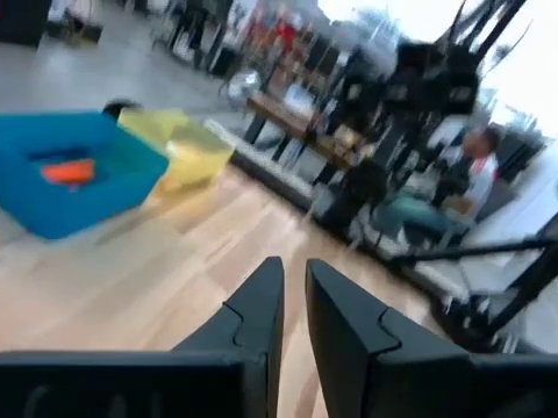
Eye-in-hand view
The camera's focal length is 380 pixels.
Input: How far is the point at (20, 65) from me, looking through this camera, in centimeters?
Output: Roughly 273.1 cm from the viewpoint.
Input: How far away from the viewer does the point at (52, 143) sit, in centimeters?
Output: The depth is 44.0 cm.
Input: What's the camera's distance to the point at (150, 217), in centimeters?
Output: Roughly 47.3 cm from the viewpoint.
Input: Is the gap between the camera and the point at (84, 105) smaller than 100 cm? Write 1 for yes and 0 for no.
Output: 0
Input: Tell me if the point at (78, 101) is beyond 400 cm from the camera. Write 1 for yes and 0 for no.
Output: 0
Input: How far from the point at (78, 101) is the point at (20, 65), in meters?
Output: Roughly 0.520 m in a straight line.
